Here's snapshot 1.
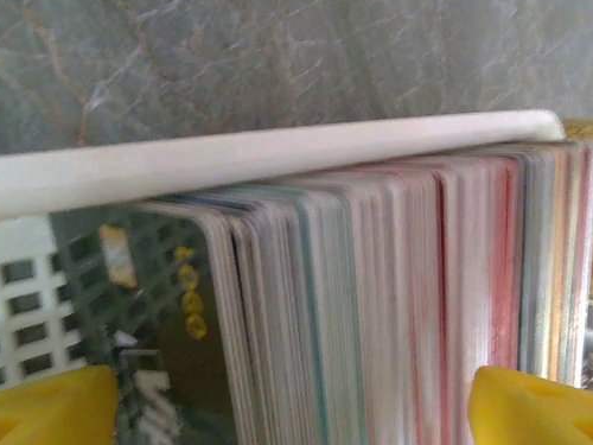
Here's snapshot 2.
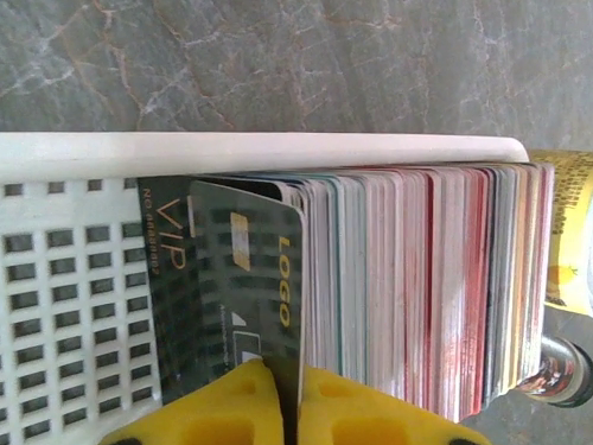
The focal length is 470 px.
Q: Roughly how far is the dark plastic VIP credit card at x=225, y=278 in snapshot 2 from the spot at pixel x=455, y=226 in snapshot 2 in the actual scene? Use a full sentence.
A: The distance separating the dark plastic VIP credit card at x=225, y=278 in snapshot 2 and the spot at pixel x=455, y=226 in snapshot 2 is roughly 71 mm.
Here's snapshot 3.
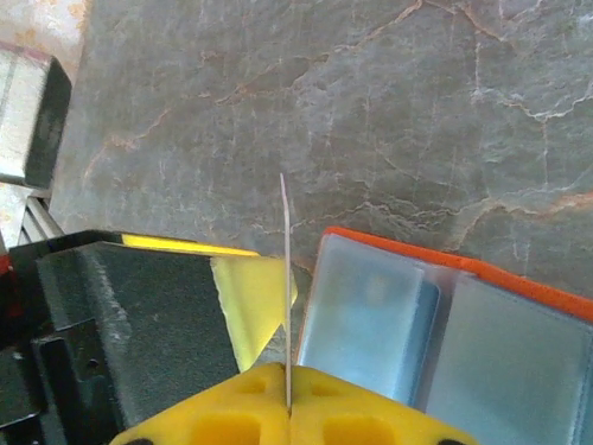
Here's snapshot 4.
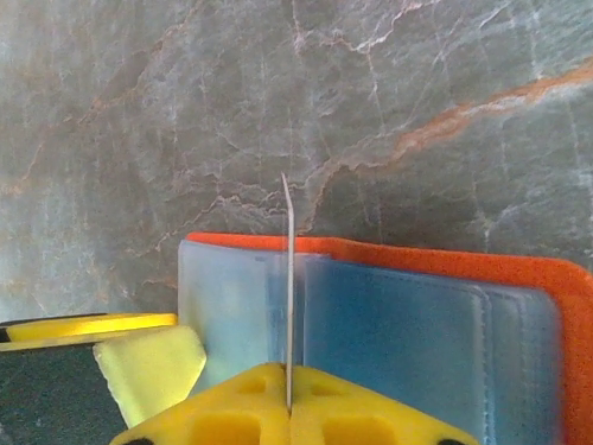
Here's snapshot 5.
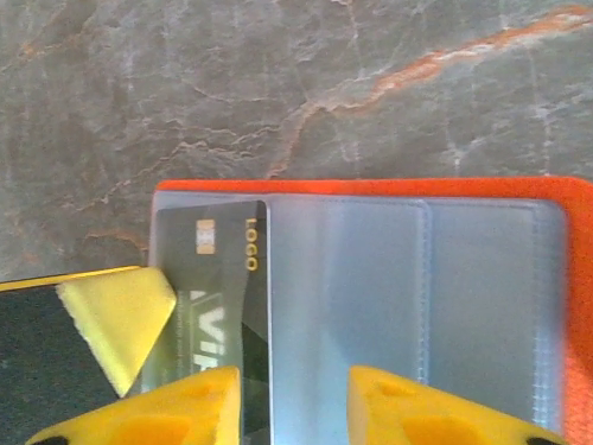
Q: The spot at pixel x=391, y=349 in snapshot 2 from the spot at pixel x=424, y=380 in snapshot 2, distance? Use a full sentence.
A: As the crow flies, the spot at pixel x=391, y=349 in snapshot 2 to the spot at pixel x=424, y=380 in snapshot 2 is 21 mm.
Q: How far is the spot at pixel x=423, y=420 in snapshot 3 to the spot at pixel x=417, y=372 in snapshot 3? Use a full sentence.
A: The vector from the spot at pixel x=423, y=420 in snapshot 3 to the spot at pixel x=417, y=372 in snapshot 3 has a length of 101 mm.
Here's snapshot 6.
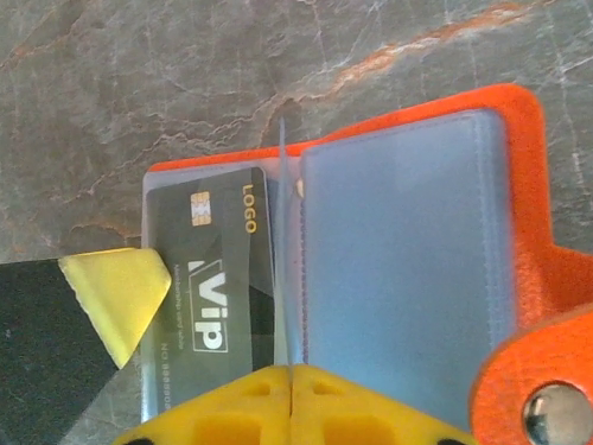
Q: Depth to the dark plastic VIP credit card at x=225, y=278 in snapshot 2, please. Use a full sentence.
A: The range from the camera to the dark plastic VIP credit card at x=225, y=278 in snapshot 2 is 101 mm.
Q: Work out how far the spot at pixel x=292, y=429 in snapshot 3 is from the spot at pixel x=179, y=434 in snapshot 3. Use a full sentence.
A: As the crow flies, the spot at pixel x=292, y=429 in snapshot 3 to the spot at pixel x=179, y=434 in snapshot 3 is 16 mm.
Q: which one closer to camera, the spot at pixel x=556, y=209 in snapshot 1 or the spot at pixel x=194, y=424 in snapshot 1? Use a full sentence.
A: Comparing the spot at pixel x=556, y=209 in snapshot 1 with the spot at pixel x=194, y=424 in snapshot 1, the nearer to the camera is the spot at pixel x=194, y=424 in snapshot 1.
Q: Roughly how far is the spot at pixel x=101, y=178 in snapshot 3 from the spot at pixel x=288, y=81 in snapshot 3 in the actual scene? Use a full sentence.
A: The straight-line distance between the spot at pixel x=101, y=178 in snapshot 3 and the spot at pixel x=288, y=81 in snapshot 3 is 258 mm.
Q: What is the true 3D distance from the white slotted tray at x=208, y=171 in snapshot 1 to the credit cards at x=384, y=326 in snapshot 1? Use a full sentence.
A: The distance from the white slotted tray at x=208, y=171 in snapshot 1 to the credit cards at x=384, y=326 in snapshot 1 is 45 mm.
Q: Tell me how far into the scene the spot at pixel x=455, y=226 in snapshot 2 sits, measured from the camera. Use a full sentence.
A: The spot at pixel x=455, y=226 in snapshot 2 lies at roughly 135 mm from the camera.
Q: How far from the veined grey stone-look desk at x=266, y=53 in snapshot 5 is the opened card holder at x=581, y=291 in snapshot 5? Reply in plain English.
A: Straight-line distance, the opened card holder at x=581, y=291 in snapshot 5 to the veined grey stone-look desk at x=266, y=53 in snapshot 5: 111 mm.
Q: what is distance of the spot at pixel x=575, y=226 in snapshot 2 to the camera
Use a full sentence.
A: In camera coordinates, the spot at pixel x=575, y=226 in snapshot 2 has a depth of 184 mm.
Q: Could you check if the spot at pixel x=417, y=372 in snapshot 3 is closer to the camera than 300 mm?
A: yes
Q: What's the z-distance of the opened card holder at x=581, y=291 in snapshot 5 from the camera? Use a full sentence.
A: The opened card holder at x=581, y=291 in snapshot 5 is at a depth of 99 mm.
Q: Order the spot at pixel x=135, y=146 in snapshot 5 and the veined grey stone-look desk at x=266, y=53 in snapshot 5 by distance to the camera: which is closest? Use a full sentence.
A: Of the spot at pixel x=135, y=146 in snapshot 5 and the veined grey stone-look desk at x=266, y=53 in snapshot 5, the camera is closer to the veined grey stone-look desk at x=266, y=53 in snapshot 5.
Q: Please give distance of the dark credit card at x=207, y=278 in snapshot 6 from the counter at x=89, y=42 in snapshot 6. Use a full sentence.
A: The real-world distance between the dark credit card at x=207, y=278 in snapshot 6 and the counter at x=89, y=42 in snapshot 6 is approximately 128 mm.
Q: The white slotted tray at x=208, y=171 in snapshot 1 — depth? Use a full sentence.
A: The range from the camera to the white slotted tray at x=208, y=171 in snapshot 1 is 85 mm.
